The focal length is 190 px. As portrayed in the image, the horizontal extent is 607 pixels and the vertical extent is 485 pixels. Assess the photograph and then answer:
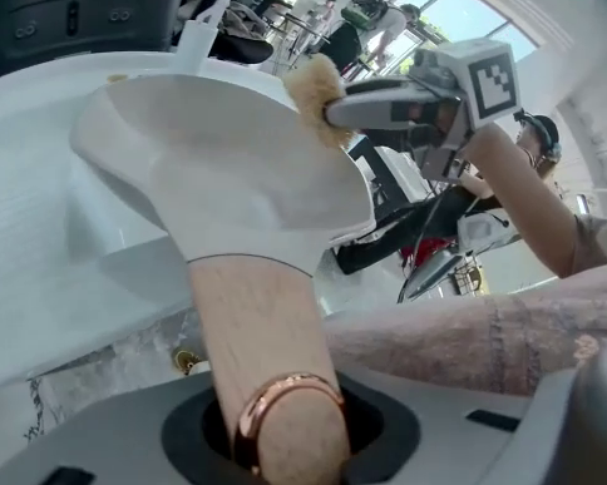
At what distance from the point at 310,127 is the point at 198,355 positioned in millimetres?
932

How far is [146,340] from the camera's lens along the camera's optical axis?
587 millimetres

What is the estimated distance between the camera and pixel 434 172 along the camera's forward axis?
7.80 inches

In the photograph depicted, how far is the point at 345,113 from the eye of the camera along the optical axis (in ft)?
0.515

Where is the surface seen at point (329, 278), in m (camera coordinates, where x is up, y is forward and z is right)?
(-0.268, 1.383, 0.193)

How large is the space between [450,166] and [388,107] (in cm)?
10.7

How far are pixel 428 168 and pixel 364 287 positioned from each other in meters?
1.528

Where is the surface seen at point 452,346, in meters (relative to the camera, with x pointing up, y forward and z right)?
(-0.071, 0.106, 0.109)

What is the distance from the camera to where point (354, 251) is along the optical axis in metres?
1.396

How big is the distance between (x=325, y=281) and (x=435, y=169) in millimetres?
1213

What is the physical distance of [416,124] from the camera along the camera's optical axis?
0.155 m

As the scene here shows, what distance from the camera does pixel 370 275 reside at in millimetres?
1721

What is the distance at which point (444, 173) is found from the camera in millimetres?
195

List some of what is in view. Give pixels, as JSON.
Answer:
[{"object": "copper-coloured ring", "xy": [272, 390]}]

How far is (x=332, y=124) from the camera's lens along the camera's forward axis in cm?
17.0
